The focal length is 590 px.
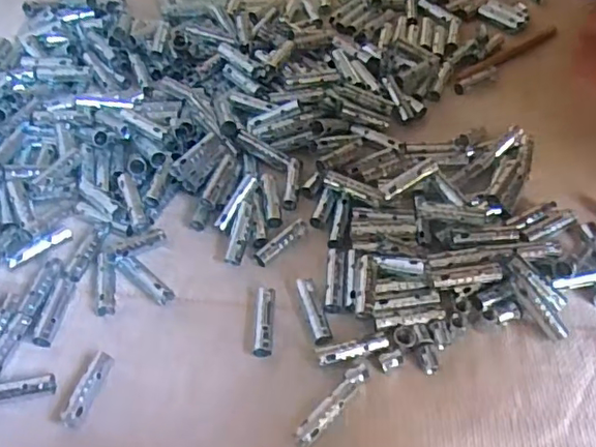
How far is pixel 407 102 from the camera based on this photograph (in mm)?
431

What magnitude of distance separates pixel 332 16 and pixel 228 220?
250 mm

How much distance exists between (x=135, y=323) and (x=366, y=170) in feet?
0.574

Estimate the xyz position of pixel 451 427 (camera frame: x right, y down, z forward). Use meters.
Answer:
(0.075, 0.100, 0.288)

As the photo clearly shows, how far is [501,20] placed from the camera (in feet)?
1.671

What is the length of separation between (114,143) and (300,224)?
14.8cm

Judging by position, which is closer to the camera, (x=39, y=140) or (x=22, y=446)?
(x=22, y=446)

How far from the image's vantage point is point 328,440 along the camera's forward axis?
0.285 metres

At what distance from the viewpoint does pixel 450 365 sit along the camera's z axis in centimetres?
30.9

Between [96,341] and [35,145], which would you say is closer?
[96,341]

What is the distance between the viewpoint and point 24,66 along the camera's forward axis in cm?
44.5

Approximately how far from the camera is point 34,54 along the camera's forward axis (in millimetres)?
464

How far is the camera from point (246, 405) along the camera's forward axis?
297mm

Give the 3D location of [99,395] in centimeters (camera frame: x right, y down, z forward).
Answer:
(-10.0, 8.7, 29.7)

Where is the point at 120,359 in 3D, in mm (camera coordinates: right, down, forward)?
(-94, 72, 312)

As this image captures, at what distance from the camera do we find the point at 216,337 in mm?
322

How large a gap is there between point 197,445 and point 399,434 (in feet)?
0.323

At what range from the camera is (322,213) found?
1.208 ft

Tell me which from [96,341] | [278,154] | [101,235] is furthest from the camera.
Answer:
[278,154]

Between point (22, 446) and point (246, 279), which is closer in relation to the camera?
point (22, 446)

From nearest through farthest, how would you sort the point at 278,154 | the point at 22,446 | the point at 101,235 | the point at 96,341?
the point at 22,446 < the point at 96,341 < the point at 101,235 < the point at 278,154

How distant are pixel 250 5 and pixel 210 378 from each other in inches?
13.11

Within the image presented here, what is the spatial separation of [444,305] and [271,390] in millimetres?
104
